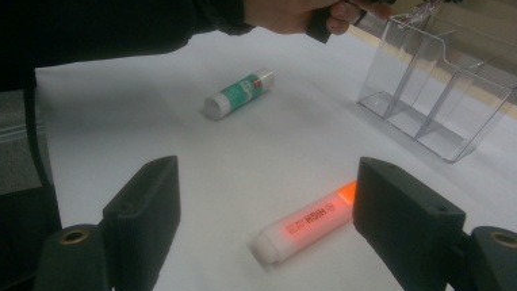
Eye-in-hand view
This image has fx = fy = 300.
Query: Estimate the green-and-white glue stick's real width, not how big it looks in the image.
A) 52 mm B) 12 mm C) 25 mm
Result: C) 25 mm
Query: The highlighter is how far from the camera?
A) 460 mm B) 211 mm
Result: B) 211 mm
